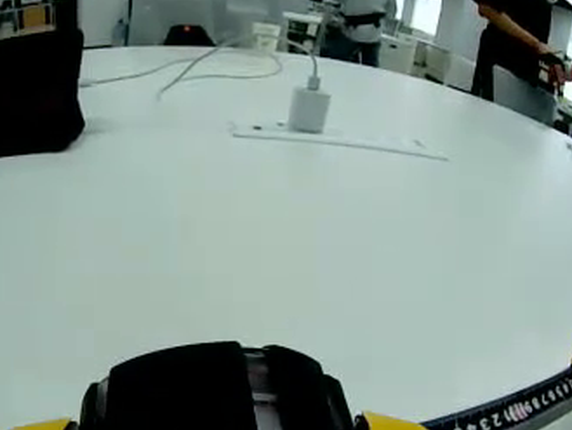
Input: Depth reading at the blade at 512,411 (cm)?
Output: The range from the camera to the blade at 512,411 is 16.6 cm.
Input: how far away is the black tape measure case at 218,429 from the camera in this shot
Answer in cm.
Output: Judging by eye, the black tape measure case at 218,429 is 7.2 cm from the camera.
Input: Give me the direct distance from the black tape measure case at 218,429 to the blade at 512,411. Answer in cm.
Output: Measured point to point, the black tape measure case at 218,429 and the blade at 512,411 are 19.2 cm apart.
